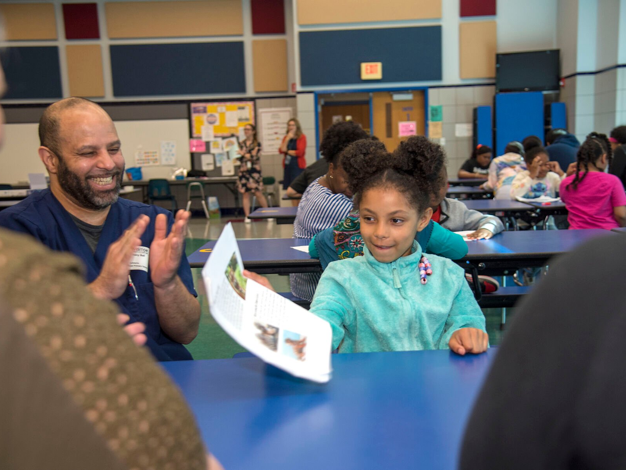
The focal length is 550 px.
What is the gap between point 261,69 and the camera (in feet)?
35.1

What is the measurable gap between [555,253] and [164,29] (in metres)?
9.83

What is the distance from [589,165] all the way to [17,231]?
4.00 m

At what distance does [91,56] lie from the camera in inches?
418

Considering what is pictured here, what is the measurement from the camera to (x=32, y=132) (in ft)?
35.2

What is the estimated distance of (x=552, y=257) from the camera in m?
2.64

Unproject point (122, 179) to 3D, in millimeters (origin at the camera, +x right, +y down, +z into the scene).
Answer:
(-669, -195, 1930)

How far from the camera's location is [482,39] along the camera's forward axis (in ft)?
32.4

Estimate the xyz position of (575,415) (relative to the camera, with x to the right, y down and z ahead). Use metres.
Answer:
(0.22, 0.15, 0.46)

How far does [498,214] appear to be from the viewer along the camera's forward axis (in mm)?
5368

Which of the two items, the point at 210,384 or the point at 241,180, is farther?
the point at 241,180

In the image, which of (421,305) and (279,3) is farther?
(279,3)

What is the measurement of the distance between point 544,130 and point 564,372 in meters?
10.3

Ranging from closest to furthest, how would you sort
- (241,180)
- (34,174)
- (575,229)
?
(575,229)
(34,174)
(241,180)

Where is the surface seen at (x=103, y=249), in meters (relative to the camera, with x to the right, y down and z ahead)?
(-0.65, 0.05, 1.72)

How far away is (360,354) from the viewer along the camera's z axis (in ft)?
4.15

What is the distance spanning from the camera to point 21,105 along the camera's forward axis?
10.7 metres

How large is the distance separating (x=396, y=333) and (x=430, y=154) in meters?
0.61

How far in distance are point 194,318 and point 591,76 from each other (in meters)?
9.42

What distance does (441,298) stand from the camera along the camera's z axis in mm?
1596

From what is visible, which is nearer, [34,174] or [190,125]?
[34,174]

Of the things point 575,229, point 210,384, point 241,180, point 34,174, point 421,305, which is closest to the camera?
point 210,384

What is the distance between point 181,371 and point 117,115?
10559 mm
